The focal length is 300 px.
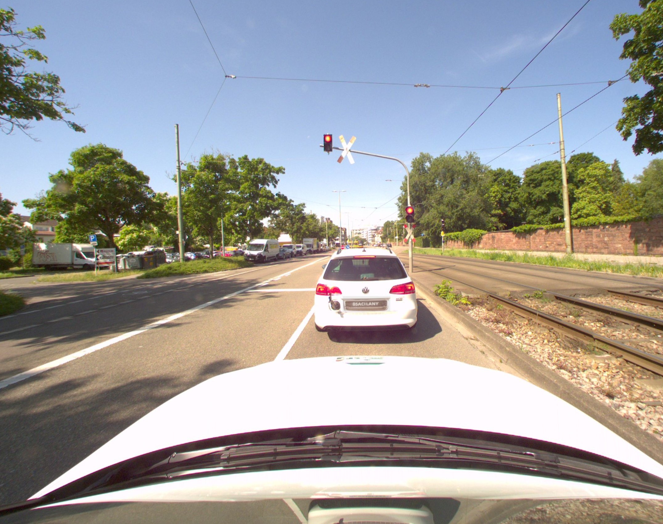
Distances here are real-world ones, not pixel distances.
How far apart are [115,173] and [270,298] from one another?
2097cm

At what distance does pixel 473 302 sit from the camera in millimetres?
7218

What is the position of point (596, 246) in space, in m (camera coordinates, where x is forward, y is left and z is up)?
(17.21, -16.43, 0.94)

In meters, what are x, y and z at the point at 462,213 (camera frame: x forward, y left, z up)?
(47.70, -21.97, 8.00)

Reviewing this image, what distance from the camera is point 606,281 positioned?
8.32 metres

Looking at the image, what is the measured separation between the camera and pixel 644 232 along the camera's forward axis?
45.7ft

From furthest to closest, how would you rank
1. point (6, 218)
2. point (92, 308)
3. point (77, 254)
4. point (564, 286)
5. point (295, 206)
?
point (295, 206) > point (77, 254) > point (6, 218) > point (92, 308) > point (564, 286)

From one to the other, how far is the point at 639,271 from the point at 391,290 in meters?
9.99

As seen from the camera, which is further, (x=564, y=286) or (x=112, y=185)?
(x=112, y=185)

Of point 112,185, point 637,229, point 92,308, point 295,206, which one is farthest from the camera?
point 295,206

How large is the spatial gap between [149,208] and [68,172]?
5661 mm

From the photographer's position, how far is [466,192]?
50006mm

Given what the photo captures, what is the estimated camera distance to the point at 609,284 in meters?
7.70

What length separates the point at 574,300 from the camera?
20.9 feet

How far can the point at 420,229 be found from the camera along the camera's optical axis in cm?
5775

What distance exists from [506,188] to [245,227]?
6645cm

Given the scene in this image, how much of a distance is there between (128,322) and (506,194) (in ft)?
274

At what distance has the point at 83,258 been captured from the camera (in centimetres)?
3676

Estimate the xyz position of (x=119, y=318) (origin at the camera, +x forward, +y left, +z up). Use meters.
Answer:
(7.31, 4.72, -1.23)

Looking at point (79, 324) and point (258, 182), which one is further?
point (258, 182)

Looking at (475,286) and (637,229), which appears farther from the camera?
(637,229)

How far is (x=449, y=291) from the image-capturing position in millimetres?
7687

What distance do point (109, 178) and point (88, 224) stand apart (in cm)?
451
